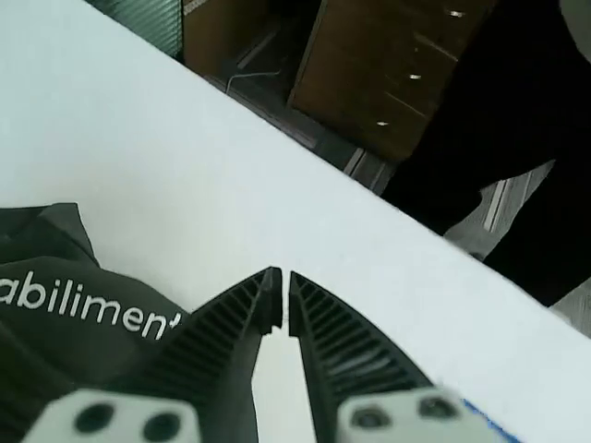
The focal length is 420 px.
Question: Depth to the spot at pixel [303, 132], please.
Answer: 1.426 m

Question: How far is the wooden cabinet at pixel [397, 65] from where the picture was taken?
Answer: 1.123 m

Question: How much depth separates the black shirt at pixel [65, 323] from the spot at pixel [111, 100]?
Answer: 0.078 m

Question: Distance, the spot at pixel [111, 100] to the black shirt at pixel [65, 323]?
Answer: 0.183 m

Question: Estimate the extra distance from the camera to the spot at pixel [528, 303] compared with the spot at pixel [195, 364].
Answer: 0.269 m

